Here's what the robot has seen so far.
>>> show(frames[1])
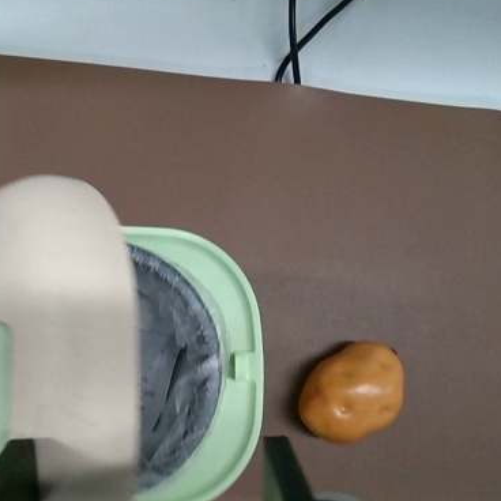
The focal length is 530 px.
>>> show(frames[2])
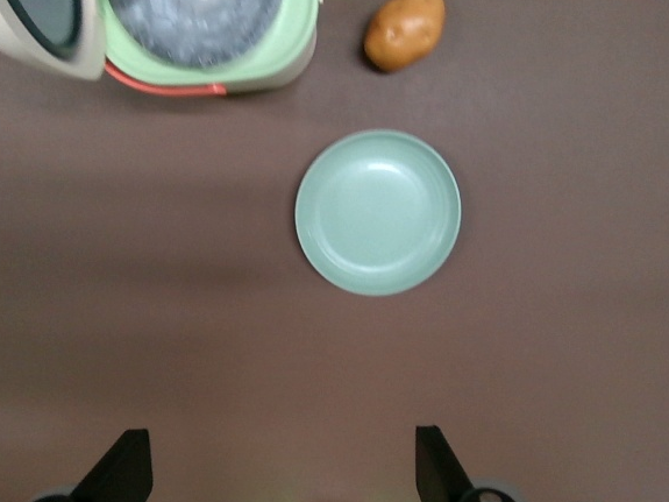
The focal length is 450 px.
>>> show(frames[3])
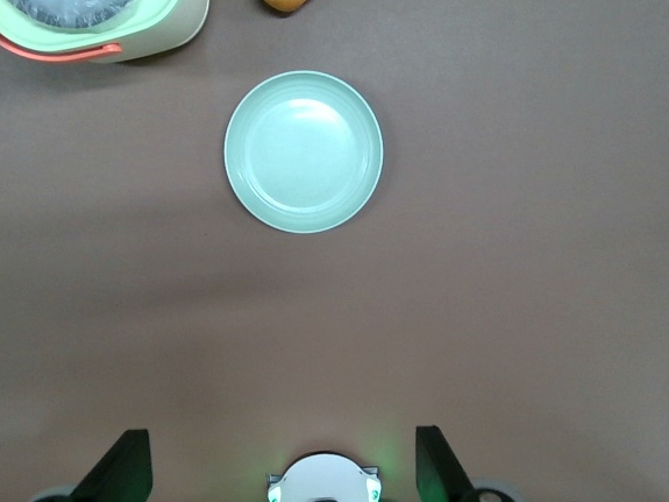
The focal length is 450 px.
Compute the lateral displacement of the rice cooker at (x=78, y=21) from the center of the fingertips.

Probably 7.6 inches left.

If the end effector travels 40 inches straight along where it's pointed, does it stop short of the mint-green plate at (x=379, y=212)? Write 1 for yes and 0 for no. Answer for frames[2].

0

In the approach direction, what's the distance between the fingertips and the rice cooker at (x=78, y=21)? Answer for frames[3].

9.9 inches or so.

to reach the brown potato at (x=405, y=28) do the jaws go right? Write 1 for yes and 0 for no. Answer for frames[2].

1

